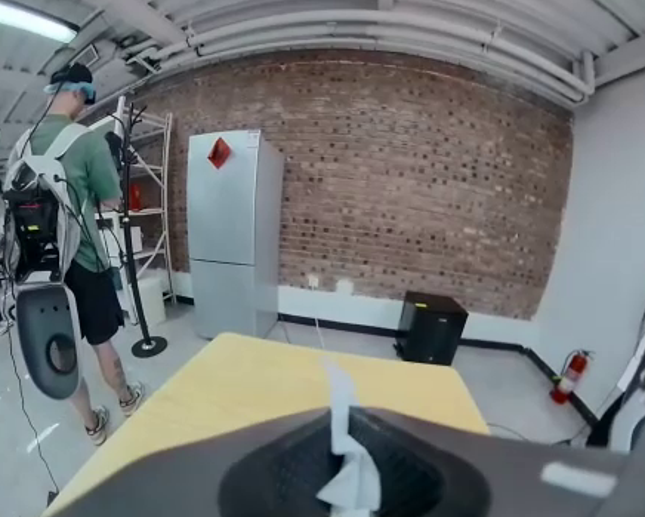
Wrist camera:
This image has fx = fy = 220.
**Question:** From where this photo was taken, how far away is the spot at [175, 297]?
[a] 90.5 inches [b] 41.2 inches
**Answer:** a

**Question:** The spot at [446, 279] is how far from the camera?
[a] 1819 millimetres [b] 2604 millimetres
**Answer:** a

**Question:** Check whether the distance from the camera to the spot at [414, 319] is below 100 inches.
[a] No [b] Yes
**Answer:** b

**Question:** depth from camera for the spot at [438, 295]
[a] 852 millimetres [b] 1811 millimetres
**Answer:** b

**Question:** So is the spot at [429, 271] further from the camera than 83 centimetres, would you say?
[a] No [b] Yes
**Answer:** b

